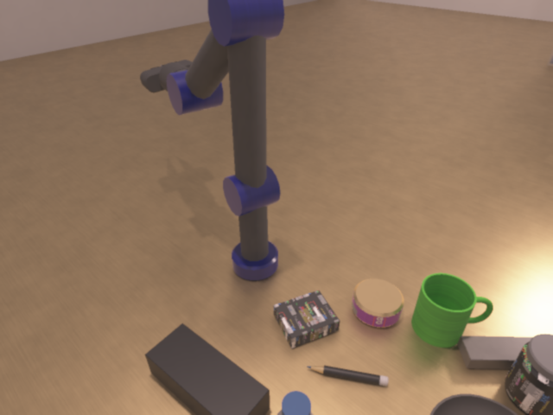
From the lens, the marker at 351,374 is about 22.8 inches away.
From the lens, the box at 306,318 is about 25.4 inches away.
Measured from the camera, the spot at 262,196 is 25.9 inches away.
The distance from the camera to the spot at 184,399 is 21.5 inches.
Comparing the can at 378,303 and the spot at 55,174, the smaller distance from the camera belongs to the can at 378,303.
